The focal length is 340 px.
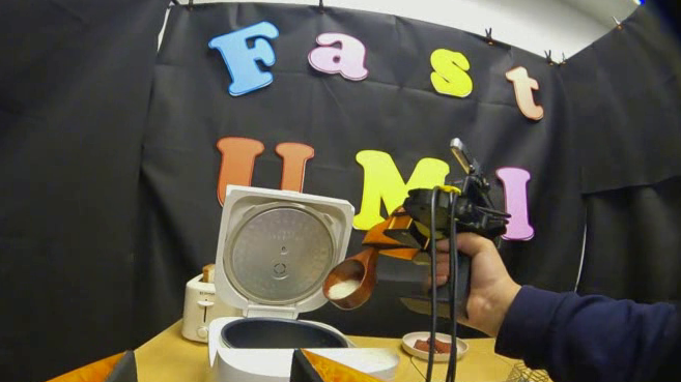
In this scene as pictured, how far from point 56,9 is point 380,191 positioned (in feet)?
3.880

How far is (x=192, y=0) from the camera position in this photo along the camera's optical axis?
1.084 metres

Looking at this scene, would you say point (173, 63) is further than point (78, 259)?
Yes

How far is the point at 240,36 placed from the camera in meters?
1.094

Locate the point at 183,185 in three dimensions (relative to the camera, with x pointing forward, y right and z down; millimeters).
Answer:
(956, -489, -23)

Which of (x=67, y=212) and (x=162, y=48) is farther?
(x=162, y=48)

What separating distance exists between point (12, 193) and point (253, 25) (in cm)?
106.9

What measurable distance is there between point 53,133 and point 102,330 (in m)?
0.691

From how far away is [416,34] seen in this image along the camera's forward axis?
1239mm

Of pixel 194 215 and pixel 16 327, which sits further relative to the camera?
pixel 194 215

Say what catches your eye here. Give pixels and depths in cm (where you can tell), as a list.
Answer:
- white appliance (195, 305): 63.0 cm
- wire chopstick holder (526, 381)
- small plate (409, 348): 77.3 cm
- wooden spoon (350, 282)

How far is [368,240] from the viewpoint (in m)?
0.436

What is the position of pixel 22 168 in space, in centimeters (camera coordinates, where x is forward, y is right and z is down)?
(48.9, -70.6, -7.9)

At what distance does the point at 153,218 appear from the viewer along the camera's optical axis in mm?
917

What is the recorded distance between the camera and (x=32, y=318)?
48.4 cm

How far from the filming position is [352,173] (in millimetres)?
1116

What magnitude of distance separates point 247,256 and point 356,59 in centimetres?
98.3

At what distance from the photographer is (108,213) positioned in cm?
77.7
